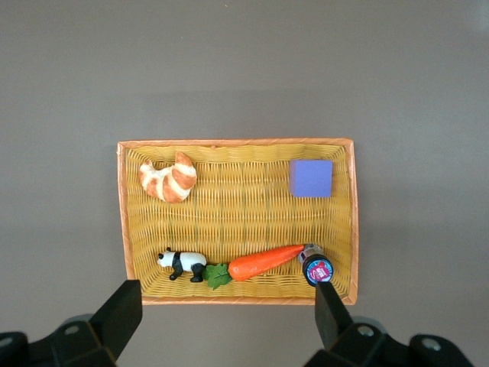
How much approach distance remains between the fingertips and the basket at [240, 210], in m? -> About 0.387 m.
